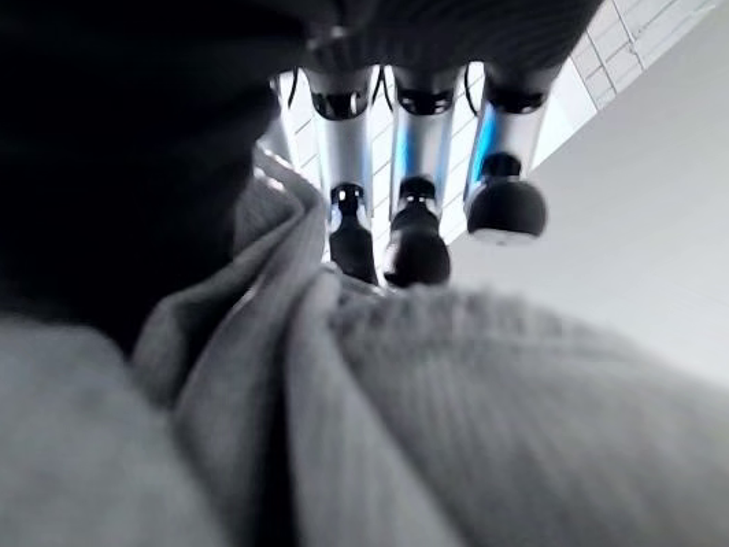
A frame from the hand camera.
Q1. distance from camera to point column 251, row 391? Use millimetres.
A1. 59 mm.

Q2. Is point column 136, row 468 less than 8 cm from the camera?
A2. Yep.

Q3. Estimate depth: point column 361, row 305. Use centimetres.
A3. 7.3 cm.

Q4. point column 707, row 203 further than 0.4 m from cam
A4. Yep.

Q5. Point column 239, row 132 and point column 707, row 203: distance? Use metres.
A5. 0.665 m.

